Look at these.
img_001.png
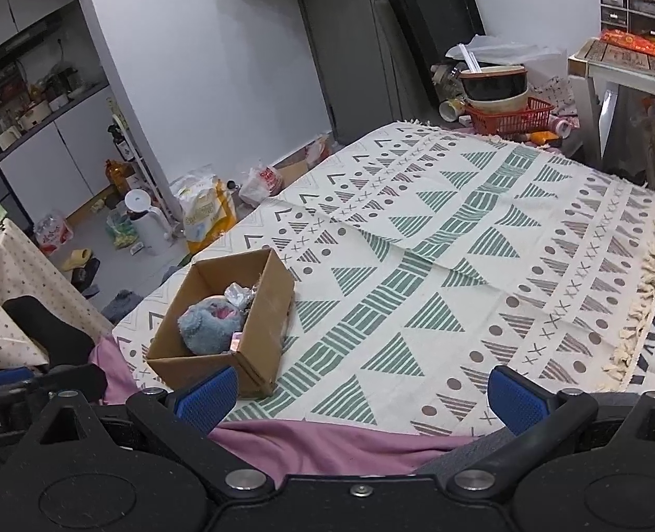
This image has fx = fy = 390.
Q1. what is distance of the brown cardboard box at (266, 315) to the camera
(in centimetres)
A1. 50.4 cm

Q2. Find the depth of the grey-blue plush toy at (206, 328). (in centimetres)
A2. 52.2 cm

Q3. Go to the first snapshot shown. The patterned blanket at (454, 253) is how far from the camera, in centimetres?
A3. 56.4 cm

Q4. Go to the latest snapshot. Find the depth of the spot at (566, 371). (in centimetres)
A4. 37.4 cm

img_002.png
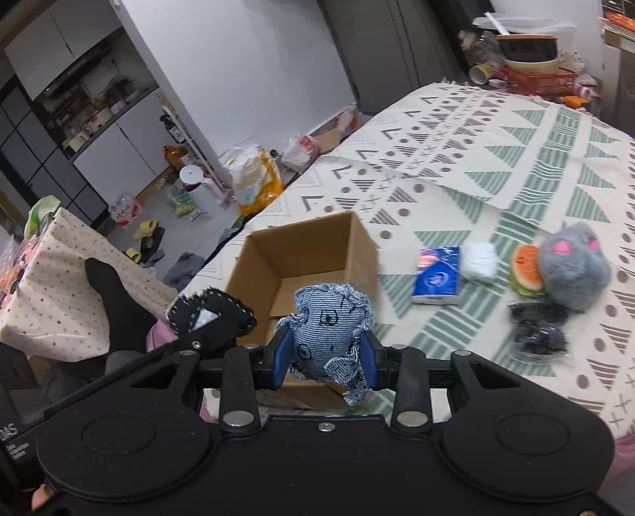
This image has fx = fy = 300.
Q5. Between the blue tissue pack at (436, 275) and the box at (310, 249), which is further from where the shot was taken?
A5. The box

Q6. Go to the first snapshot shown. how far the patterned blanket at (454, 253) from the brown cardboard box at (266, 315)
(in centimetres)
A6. 28.9 cm

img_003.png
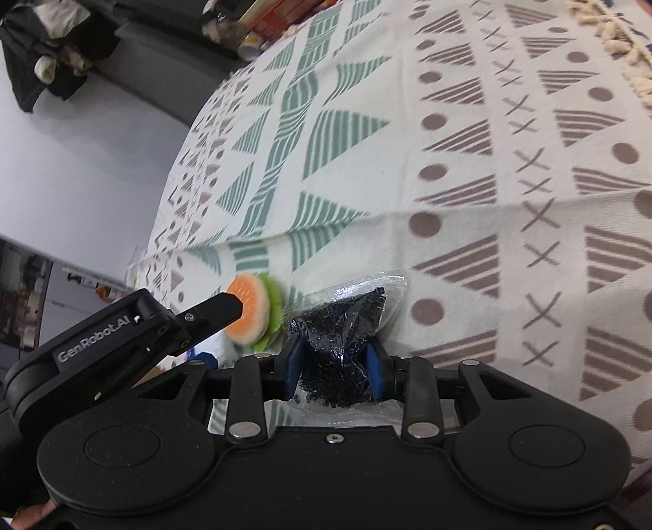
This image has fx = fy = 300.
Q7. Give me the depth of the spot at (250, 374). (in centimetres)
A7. 8.2 cm

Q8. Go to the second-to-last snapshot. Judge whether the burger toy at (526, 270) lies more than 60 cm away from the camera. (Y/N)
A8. N

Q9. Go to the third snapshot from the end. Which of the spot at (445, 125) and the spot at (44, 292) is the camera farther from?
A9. The spot at (445, 125)

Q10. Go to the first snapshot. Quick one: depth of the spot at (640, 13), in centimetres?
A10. 54.2 cm

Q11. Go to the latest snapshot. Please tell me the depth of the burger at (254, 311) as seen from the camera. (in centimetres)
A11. 19.5 cm

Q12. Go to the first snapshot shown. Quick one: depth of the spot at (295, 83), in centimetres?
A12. 176.0 cm

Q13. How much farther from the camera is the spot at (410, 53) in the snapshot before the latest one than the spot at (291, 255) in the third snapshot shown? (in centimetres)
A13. 87.5 cm

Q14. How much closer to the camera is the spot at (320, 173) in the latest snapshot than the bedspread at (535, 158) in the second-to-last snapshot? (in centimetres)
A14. 16.0 cm

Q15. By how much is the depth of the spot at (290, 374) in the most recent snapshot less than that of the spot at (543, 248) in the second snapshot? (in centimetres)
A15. 13.8 cm

